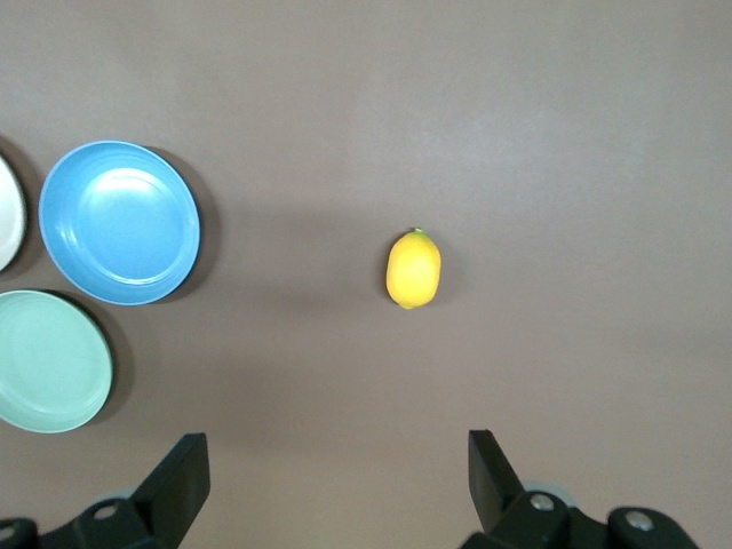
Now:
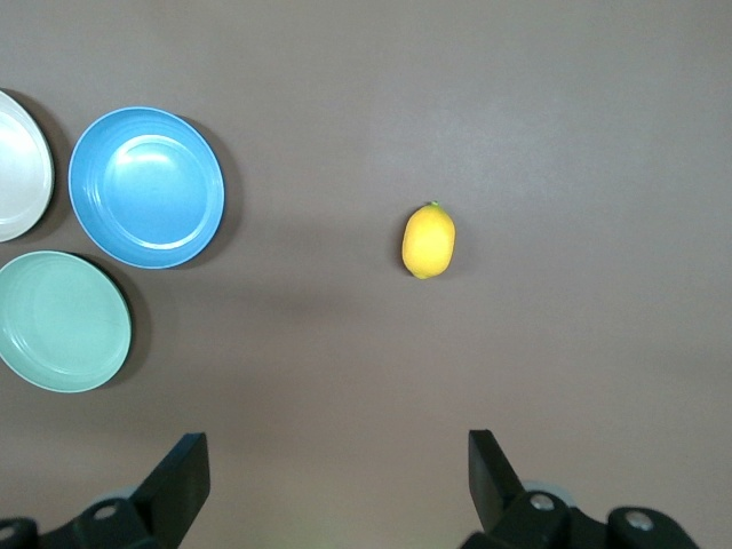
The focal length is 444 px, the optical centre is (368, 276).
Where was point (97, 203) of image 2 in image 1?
[71, 239]
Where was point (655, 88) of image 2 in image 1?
[646, 100]
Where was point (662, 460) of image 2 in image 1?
[668, 484]
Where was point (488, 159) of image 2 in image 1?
[473, 180]
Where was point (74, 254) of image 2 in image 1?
[50, 292]
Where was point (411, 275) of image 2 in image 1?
[397, 304]
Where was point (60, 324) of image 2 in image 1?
[40, 363]
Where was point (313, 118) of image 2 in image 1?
[289, 144]
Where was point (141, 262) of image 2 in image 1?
[119, 298]
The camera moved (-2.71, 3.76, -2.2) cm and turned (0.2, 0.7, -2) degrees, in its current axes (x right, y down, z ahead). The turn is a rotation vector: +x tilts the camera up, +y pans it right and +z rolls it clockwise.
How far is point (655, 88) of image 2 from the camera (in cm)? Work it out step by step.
In image 1: (646, 100)
Lens distortion: small
Without the rotation = (646, 100) rotated by (-0.2, -0.7, 2) degrees = (644, 113)
Disparity in y = 113 - 88 = 25 px
Pixels from centre = 113 - 276 = -163 px
Depth = (focal length × move down - pixels from centre × move ahead) / disparity = (444 × 3.76 - (-163) × (-2.2)) / 25 = (1669.44 - 358.6) / 25 = 1310.84 / 25 = 52.4 cm
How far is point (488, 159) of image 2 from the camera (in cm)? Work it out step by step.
In image 1: (473, 180)
Lens distortion: small
Without the rotation = (473, 180) rotated by (-0.2, -0.7, 2) degrees = (470, 186)
Disparity in y = 186 - 159 = 27 px
Pixels from centre = 186 - 276 = -90 px
Depth = (focal length × move down - pixels from centre × move ahead) / disparity = (444 × 3.76 - (-90) × (-2.2)) / 27 = (1669.44 - 198) / 27 = 1471.44 / 27 = 54.5 cm
